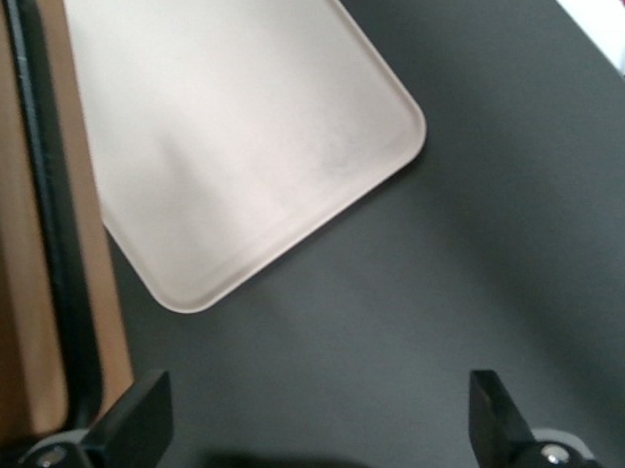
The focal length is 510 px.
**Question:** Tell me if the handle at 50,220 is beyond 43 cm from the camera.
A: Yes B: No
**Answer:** B: No

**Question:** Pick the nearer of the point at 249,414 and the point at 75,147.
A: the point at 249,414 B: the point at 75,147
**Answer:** B: the point at 75,147

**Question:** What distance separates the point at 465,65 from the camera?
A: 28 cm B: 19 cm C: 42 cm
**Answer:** C: 42 cm

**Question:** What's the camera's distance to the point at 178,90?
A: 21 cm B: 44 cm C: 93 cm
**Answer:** B: 44 cm

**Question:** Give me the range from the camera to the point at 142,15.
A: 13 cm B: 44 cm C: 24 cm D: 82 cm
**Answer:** B: 44 cm

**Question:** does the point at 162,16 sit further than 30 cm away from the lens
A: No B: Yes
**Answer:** B: Yes

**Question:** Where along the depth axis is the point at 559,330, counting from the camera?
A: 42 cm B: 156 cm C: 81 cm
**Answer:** A: 42 cm

